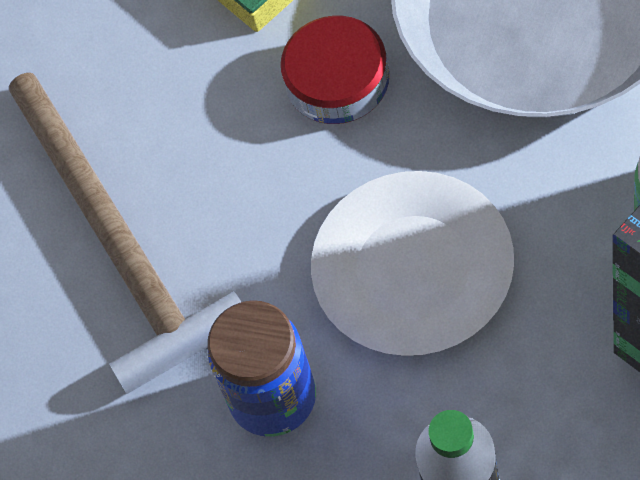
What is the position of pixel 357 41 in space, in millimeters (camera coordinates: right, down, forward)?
(30, -158, 1727)

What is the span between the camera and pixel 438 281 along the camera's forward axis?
1.661 meters

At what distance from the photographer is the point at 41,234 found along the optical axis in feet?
5.665

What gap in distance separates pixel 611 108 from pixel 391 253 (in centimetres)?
21.2

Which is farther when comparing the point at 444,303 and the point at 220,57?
the point at 220,57

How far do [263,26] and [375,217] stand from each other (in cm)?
20.5

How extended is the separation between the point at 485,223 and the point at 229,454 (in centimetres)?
26.5

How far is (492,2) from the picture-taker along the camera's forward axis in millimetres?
1763

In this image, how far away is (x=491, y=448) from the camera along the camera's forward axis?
1496 millimetres

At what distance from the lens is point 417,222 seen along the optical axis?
1685 mm

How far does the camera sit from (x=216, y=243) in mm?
1704

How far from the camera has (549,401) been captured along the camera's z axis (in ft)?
5.286

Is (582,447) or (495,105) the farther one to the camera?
(495,105)

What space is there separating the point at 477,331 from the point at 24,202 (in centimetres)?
38.6

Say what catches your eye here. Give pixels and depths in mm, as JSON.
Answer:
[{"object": "hammer", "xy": [119, 248], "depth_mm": 1684}, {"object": "bottle", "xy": [456, 449], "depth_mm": 1458}]

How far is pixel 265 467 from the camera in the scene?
5.304 ft

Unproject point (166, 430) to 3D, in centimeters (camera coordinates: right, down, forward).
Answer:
(-11.6, 14.4, 164.0)
